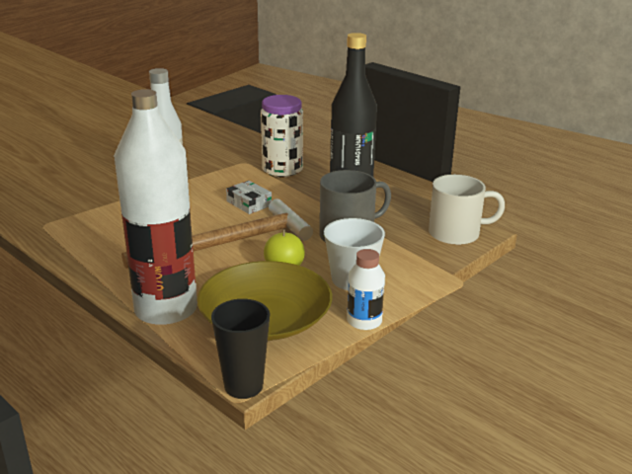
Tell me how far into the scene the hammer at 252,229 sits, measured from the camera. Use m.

1.23 metres.

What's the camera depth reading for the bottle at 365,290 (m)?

1.00 metres.

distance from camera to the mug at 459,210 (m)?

1.21 metres.

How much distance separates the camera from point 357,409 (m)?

2.14 metres.

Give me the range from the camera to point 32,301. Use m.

2.58 metres.

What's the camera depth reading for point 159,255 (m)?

0.98 metres.

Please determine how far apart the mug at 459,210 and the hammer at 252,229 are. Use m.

0.33 metres.

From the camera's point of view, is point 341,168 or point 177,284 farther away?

Point 341,168.

